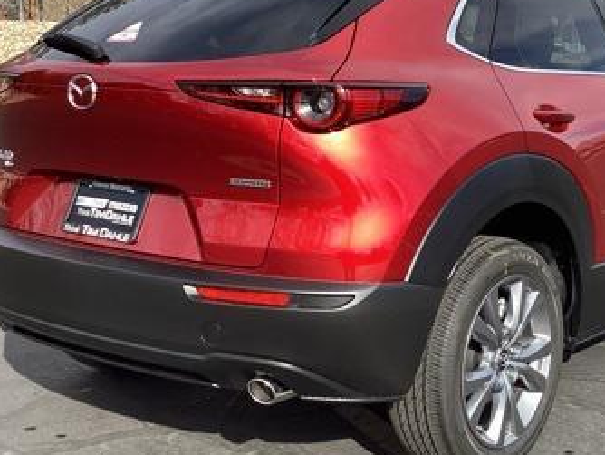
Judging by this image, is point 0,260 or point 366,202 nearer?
point 366,202

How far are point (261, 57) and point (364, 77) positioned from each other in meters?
0.31

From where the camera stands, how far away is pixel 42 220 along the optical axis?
3482 millimetres

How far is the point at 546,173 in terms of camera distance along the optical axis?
3.40m

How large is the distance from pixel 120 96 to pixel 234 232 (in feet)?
1.87

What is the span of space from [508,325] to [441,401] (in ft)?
1.47

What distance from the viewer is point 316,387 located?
9.84 ft

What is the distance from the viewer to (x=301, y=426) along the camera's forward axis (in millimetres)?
3926

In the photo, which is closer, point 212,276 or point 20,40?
point 212,276

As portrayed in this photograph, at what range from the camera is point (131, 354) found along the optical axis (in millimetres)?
3207

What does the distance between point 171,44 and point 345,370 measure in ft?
3.75

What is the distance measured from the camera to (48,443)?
12.6 ft

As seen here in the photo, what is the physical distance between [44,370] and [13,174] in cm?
130

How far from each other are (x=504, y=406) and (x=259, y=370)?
94cm

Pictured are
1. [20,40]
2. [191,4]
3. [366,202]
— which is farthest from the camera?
[20,40]

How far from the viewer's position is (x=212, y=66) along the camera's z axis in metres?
3.02

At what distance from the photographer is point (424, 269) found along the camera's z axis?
9.88ft

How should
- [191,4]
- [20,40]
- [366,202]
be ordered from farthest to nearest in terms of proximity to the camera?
[20,40] → [191,4] → [366,202]

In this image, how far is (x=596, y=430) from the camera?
3813mm

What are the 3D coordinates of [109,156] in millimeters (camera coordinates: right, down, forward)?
(-590, -218, 3222)

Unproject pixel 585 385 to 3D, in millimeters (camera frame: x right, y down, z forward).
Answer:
(1206, 672, 4289)

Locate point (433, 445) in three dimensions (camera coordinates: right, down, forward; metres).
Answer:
(0.41, 0.68, 3.22)

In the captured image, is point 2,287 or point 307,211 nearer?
point 307,211
